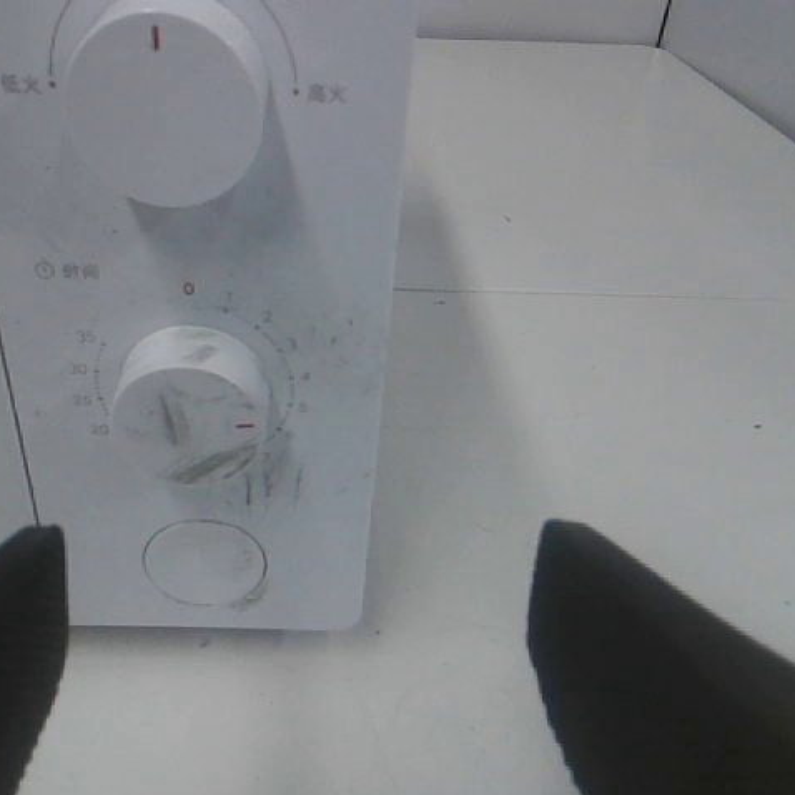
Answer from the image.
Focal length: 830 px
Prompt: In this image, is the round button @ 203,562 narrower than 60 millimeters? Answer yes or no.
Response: yes

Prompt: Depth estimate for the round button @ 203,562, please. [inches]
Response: From the lens, the round button @ 203,562 is about 9.5 inches away.

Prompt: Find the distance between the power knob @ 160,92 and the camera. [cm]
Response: Looking through the camera, the power knob @ 160,92 is about 15.1 centimeters away.

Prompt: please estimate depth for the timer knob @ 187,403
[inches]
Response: The estimated depth of the timer knob @ 187,403 from the camera is 7.4 inches.

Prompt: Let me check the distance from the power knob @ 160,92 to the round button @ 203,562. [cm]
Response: The actual distance between the power knob @ 160,92 and the round button @ 203,562 is close to 13.9 centimeters.

